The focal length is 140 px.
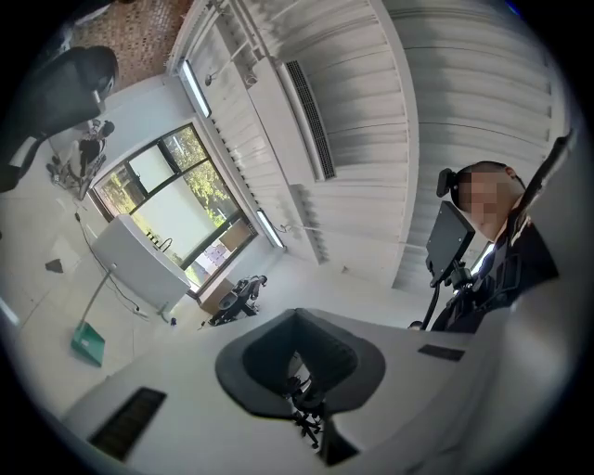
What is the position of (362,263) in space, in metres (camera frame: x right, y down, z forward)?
(2.344, 1.017, 4.927)

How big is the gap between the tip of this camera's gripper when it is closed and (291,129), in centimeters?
304.5

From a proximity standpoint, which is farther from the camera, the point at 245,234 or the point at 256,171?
the point at 245,234

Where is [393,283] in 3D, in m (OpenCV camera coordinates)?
(3.484, 1.727, 4.488)

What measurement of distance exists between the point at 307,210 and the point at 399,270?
3606 millimetres

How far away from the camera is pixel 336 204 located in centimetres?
373.1

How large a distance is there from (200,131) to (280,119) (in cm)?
410.7

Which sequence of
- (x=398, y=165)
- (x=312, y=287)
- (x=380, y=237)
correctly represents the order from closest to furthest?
(x=398, y=165), (x=380, y=237), (x=312, y=287)

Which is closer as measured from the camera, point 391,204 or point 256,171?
point 391,204

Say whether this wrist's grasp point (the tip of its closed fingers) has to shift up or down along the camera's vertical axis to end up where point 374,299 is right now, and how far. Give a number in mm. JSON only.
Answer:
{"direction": "down", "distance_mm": 2246}

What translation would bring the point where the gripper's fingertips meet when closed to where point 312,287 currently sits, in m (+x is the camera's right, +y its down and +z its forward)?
(0.545, 2.064, 5.579)

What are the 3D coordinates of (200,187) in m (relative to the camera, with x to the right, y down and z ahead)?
(-3.925, -1.954, 4.836)

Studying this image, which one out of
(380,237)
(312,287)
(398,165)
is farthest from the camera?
(312,287)

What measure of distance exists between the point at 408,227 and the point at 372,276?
3.024 metres

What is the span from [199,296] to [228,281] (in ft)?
5.071

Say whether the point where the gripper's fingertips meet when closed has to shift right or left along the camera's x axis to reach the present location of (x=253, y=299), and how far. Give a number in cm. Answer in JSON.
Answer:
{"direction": "left", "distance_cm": 171.9}

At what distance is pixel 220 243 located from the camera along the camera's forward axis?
585.7 cm

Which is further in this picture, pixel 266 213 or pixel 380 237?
pixel 266 213

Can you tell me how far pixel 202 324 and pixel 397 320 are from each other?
6445mm

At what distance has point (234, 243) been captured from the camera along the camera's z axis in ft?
21.026

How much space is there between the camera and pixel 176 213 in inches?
169.34

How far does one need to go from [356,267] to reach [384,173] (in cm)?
382.0

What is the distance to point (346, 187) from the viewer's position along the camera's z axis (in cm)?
318.7

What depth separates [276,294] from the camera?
5849 mm

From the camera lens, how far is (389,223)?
124.22 inches

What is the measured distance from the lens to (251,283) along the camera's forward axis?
191.70 inches

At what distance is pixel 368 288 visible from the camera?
492.1cm
